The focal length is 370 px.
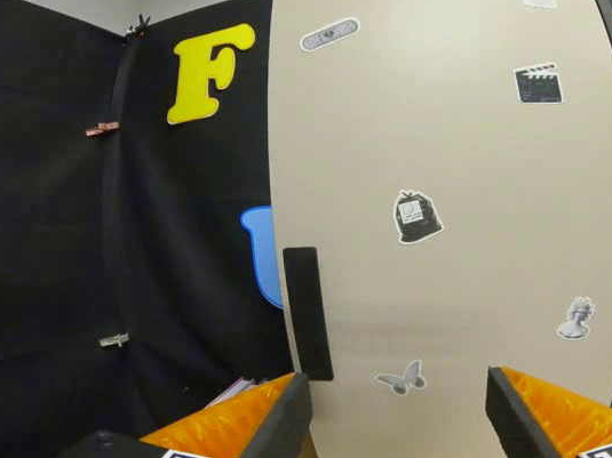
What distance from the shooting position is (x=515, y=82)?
0.962ft

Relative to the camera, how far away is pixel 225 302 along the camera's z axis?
38.80 inches

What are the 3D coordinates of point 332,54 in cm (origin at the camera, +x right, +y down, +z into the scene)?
(1.8, -21.0, 35.5)

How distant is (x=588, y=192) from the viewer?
0.275 metres

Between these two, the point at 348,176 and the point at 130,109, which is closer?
the point at 348,176

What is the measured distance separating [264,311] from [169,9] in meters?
1.225

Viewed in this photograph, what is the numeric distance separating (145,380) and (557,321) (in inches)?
45.07

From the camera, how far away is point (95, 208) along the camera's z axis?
1.014 meters

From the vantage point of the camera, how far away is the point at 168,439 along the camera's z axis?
95mm

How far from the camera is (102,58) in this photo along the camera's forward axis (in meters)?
1.026

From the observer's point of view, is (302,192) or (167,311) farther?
(167,311)

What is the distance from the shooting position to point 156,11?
111.7 cm

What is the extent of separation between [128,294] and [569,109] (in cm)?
115.8

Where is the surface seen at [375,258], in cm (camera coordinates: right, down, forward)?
(6.8, 3.4, 36.4)

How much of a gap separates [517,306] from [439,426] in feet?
0.638

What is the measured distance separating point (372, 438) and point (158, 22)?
1.442m

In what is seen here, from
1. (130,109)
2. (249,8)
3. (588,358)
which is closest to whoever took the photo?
(588,358)

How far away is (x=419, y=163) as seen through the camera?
0.339 metres

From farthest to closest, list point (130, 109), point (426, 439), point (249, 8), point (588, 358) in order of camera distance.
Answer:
1. point (130, 109)
2. point (249, 8)
3. point (426, 439)
4. point (588, 358)

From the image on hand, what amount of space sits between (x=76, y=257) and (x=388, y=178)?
0.956m

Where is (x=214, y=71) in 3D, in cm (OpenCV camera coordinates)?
(-28.8, -50.7, 97.7)

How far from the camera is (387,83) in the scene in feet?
1.116

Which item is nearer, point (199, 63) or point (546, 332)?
point (546, 332)
